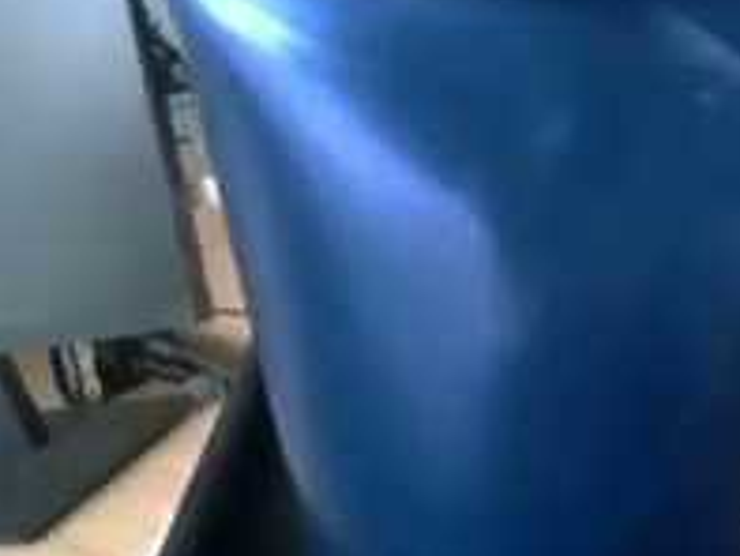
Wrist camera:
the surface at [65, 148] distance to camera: 73.3 centimeters
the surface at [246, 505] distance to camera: 8.9 centimeters
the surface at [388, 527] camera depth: 6.0 centimeters
